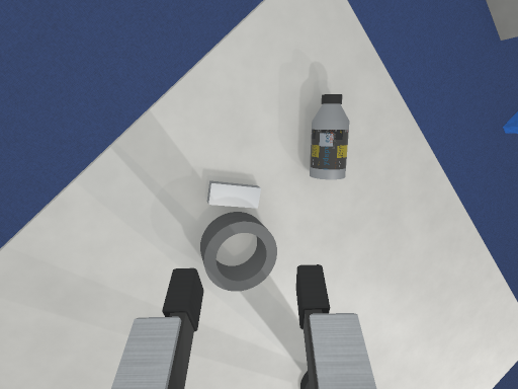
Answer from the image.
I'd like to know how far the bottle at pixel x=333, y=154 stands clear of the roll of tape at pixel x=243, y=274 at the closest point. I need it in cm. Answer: 10.5 cm
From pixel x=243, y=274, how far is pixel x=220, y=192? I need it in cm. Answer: 13.3 cm
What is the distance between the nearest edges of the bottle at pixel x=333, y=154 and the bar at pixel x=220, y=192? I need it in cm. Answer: 8.0 cm
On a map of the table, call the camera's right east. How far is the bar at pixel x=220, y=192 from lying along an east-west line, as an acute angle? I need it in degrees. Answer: 9°
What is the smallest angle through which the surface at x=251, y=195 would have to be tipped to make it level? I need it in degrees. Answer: 0°
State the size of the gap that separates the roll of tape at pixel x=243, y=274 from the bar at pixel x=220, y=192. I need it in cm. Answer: 1.2 cm
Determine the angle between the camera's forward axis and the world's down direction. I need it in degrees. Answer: 22°
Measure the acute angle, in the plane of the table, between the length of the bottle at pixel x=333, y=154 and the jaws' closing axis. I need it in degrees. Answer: 87°
